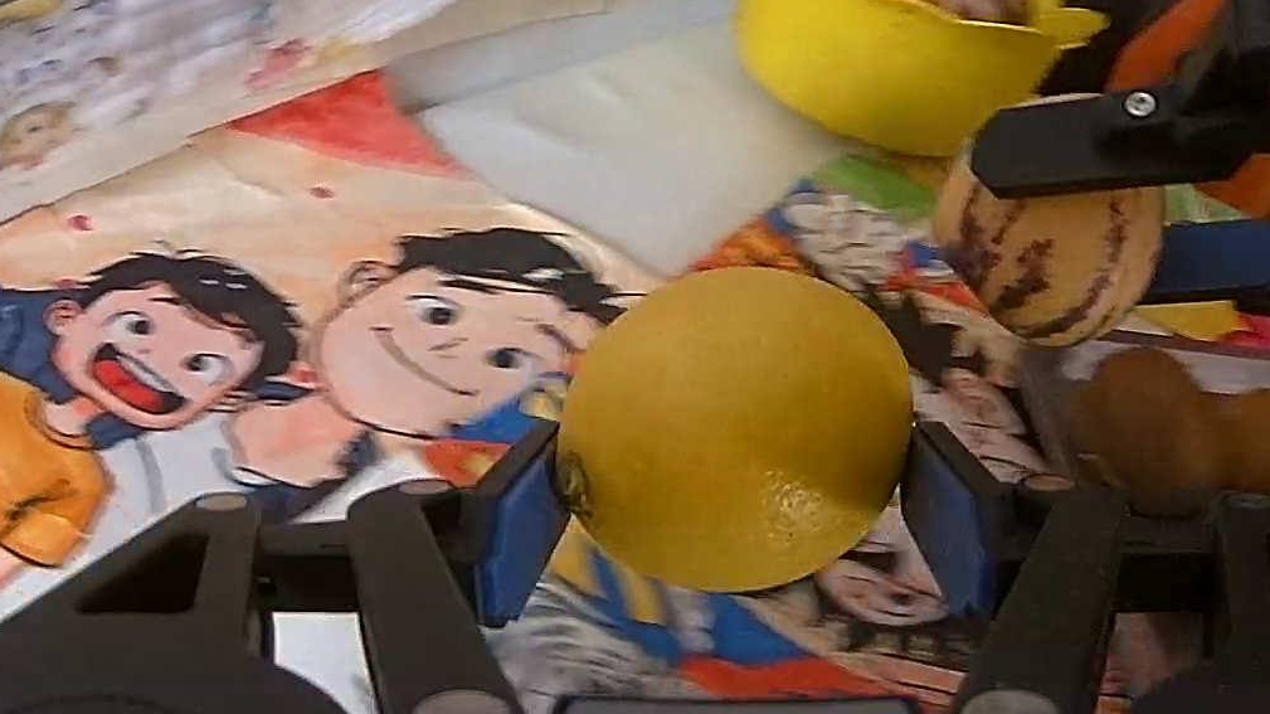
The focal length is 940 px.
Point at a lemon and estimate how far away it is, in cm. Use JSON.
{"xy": [738, 421], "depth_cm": 13.1}
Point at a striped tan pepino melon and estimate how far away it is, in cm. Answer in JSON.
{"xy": [1059, 267], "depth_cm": 18.2}
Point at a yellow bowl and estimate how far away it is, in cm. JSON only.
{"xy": [899, 74], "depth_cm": 44.3}
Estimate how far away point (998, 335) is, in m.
0.378
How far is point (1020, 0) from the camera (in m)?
0.419
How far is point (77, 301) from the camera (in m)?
0.231
